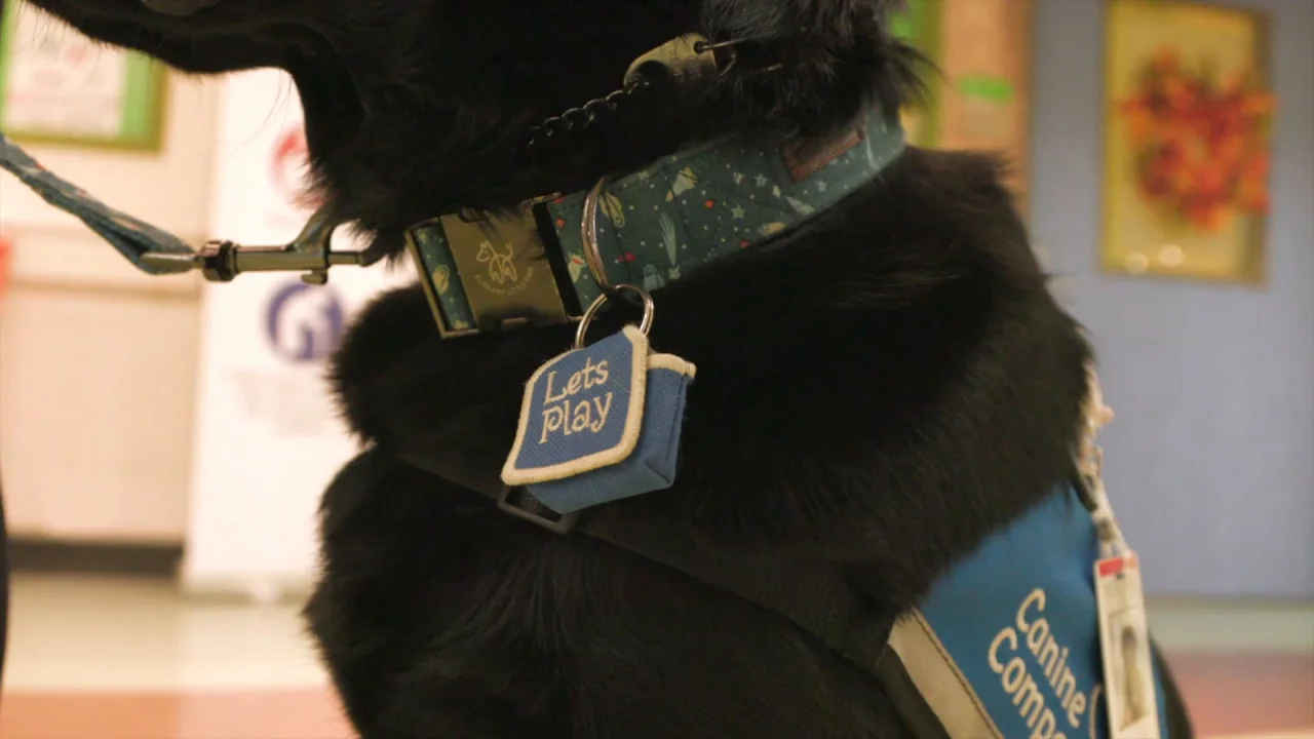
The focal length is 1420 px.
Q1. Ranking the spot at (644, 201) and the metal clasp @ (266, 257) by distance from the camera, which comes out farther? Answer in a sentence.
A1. Seen from the camera, of the spot at (644, 201) and the metal clasp @ (266, 257) the further one is the metal clasp @ (266, 257).

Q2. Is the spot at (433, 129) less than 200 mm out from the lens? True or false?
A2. False.

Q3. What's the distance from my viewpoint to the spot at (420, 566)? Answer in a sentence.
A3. The depth of the spot at (420, 566) is 435 mm.

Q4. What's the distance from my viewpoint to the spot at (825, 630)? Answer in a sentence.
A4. The distance from the camera to the spot at (825, 630) is 402 mm.

